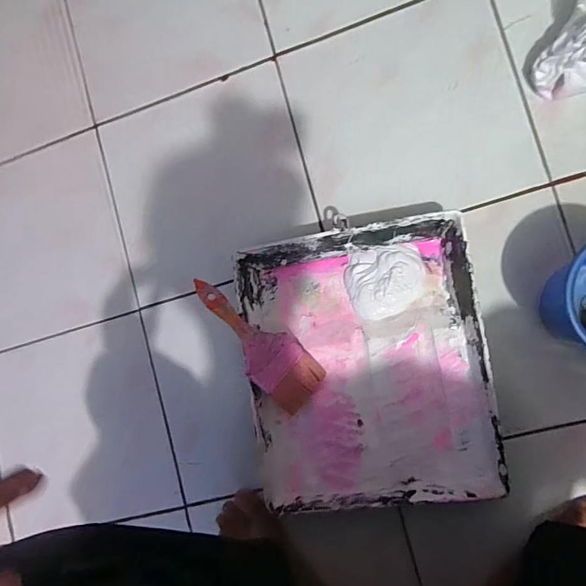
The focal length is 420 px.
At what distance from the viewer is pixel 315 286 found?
59.3 cm

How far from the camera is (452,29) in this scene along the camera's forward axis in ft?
1.925

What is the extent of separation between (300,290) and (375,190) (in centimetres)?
17.7

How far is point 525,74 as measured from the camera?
0.568 m

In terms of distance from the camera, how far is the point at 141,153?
0.657 m

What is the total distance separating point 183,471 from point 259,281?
301 mm

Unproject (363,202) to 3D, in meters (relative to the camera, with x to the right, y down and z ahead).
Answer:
(0.101, -0.127, 0.605)

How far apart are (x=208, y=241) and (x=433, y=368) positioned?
0.367 m

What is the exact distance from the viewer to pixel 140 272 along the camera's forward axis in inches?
25.43

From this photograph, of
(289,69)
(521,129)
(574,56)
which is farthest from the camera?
(289,69)

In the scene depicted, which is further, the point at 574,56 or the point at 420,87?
the point at 420,87

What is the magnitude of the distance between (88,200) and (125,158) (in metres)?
0.086

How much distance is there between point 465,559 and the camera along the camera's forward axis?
1.996 feet

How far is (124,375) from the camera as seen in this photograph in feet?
2.089

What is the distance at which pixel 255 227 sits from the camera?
2.055 ft

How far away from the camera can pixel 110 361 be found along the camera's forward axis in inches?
25.16

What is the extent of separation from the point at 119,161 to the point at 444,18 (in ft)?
1.660

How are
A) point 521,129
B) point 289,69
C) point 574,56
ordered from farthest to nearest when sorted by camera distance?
point 289,69 → point 521,129 → point 574,56

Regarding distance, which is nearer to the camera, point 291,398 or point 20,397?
point 291,398

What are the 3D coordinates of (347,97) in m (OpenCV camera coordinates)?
(0.076, -0.274, 0.609)

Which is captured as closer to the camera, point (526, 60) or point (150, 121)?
point (526, 60)

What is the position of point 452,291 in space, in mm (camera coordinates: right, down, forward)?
(209, -1, 550)

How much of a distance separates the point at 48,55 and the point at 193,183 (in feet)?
1.077
